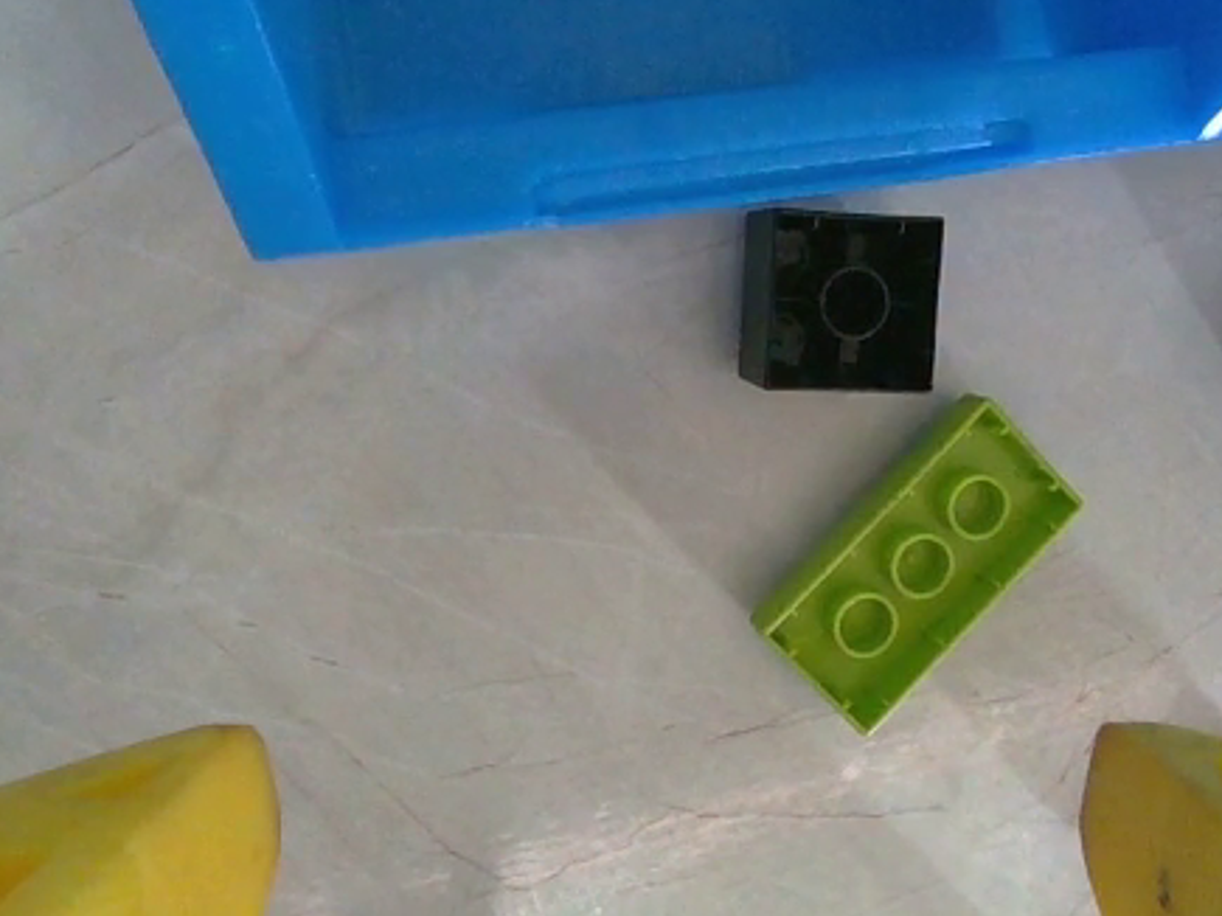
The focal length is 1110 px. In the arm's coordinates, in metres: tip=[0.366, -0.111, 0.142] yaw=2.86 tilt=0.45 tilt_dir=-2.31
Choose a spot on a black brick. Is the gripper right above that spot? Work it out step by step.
Black brick: at (841, 296)
Where the gripper would land: (540, 519)
Gap right in the image ≈ 0.051 m
Gap up in the image ≈ 0.042 m
Image right, in the arm's axes = (cos(yaw), sin(yaw)) = (cos(2.86), sin(2.86)) = (-0.961, 0.278)
Image up, in the arm's axes = (-sin(yaw), cos(yaw)) = (-0.278, -0.961)
Move = gap right × image right + gap up × image up = 0.051 × (-0.961, 0.278) + 0.042 × (-0.278, -0.961) = (-0.061, -0.026) m
Goal = tip + move = (0.366, -0.111) + (-0.061, -0.026) = (0.305, -0.137) m
Distance to move = √((-0.061)² + (-0.026)²) = 0.066 m
Lined up (within 0.02 m)? 0.066 ≥ 0.02, so no
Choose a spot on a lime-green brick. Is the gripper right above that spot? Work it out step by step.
Lime-green brick: at (920, 563)
Where the gripper would land: (540, 519)
Gap right in the image ≈ 0.074 m
Gap up in the image ≈ -0.011 m
Image right, in the arm's axes = (cos(yaw), sin(yaw)) = (cos(2.86), sin(2.86)) = (-0.961, 0.278)
Image up, in the arm's axes = (-sin(yaw), cos(yaw)) = (-0.278, -0.961)
Move = gap right × image right + gap up × image up = 0.074 × (-0.961, 0.278) + (-0.011) × (-0.278, -0.961) = (-0.068, 0.031) m
Goal = tip + move = (0.366, -0.111) + (-0.068, 0.031) = (0.298, -0.080) m
Distance to move = √((-0.068)² + 0.031²) = 0.075 m
Lined up (within 0.02 m)? 0.075 ≥ 0.02, so no
